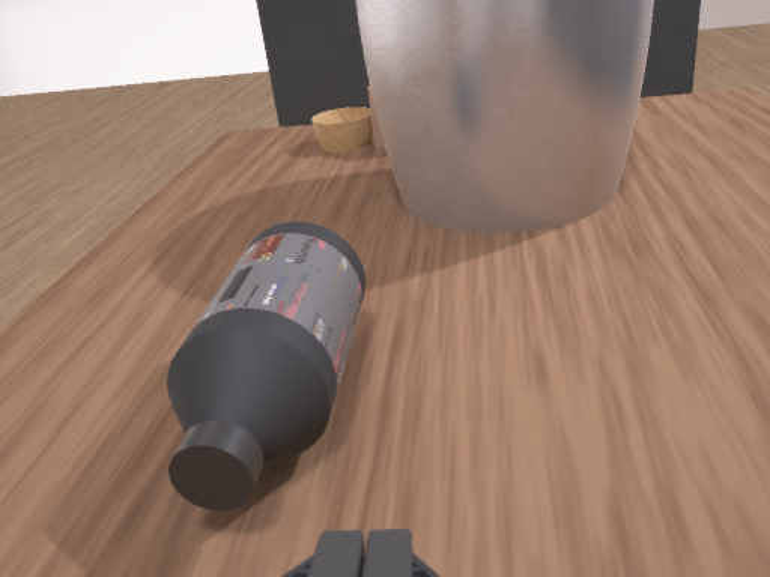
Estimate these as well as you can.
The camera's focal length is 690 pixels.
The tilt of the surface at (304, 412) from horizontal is 89°.
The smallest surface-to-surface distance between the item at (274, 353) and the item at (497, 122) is 0.129 metres.
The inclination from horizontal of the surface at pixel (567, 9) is 89°.
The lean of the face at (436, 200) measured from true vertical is 12°.
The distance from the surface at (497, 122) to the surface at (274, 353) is 0.237 metres.
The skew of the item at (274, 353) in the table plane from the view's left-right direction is 84°.
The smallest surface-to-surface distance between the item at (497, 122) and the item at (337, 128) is 0.106 metres.
